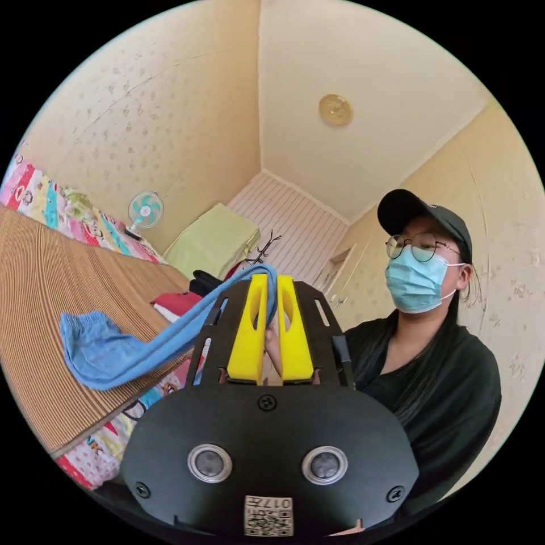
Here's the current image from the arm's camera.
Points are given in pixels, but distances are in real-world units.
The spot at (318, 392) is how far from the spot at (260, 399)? roughly 2.1 cm
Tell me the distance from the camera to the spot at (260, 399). roughly 4.7 cm
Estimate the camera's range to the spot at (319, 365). roughly 6.4 cm
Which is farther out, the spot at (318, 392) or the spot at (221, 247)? the spot at (221, 247)
